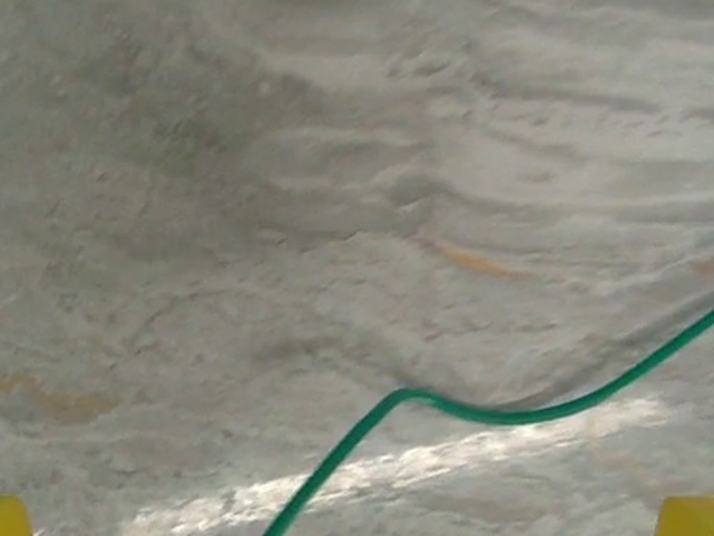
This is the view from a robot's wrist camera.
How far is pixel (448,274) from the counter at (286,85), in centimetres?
5.4 centimetres
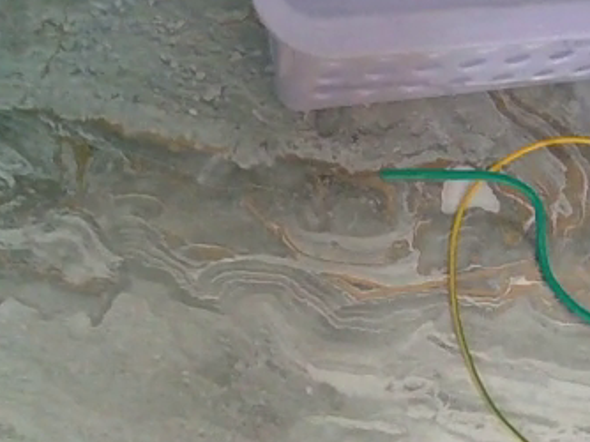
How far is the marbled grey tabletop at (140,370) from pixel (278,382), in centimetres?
4.5 centimetres
